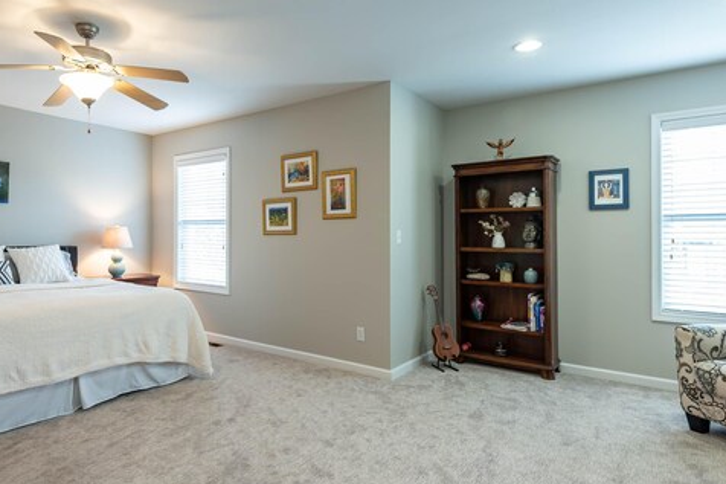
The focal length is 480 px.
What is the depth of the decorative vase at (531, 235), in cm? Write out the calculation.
Edge pixels: (531, 219), (531, 248)
Physical span ≈ 25.4 cm
Apparent span = 248 − 219 = 29 px
Depth = focal length × physical span ÷ apparent span = 480 × 25.4 ÷ 29 = 420.4 cm
